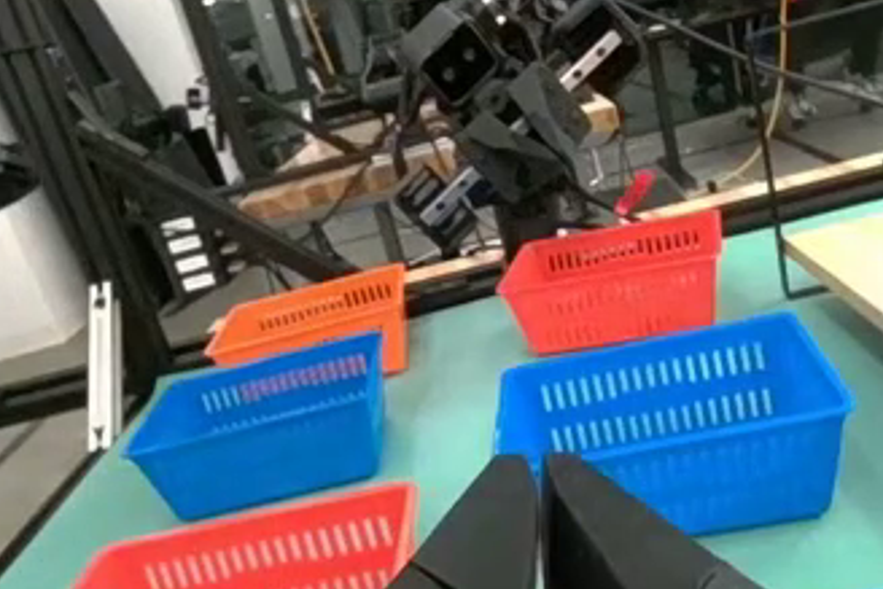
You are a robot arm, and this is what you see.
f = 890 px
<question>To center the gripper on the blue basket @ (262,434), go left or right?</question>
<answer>For the blue basket @ (262,434), it's left.</answer>
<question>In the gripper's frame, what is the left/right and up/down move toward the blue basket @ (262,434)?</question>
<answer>You'd move 123 millimeters left and 158 millimeters down.</answer>
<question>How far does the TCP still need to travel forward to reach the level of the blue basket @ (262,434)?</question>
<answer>I'd say 341 millimeters.</answer>
